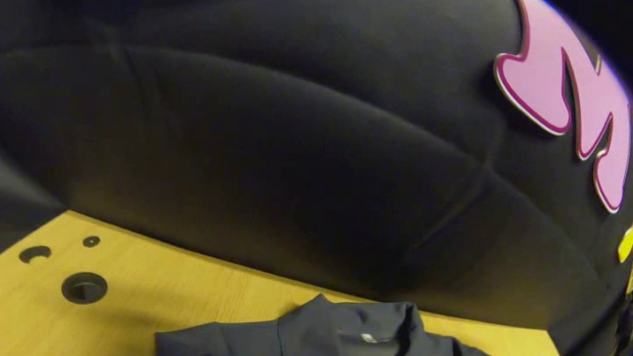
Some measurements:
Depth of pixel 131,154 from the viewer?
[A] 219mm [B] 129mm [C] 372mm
A
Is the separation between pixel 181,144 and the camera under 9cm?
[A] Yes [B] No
B
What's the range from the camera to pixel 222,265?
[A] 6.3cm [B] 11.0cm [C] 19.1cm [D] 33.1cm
D
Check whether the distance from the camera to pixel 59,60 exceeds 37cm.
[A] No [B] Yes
A
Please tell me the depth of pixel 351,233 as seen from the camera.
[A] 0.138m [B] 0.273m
B
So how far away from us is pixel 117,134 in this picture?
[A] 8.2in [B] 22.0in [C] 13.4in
A
